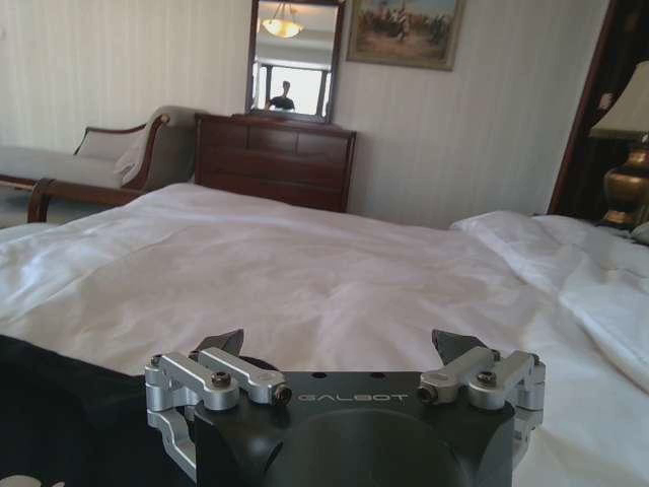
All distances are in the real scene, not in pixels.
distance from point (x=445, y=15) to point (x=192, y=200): 2.54 m
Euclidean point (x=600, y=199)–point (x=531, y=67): 1.06 m
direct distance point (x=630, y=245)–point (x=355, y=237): 0.75 m
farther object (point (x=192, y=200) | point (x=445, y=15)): Point (x=445, y=15)
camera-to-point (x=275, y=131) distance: 2.74 m
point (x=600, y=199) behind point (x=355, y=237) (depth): 1.72 m
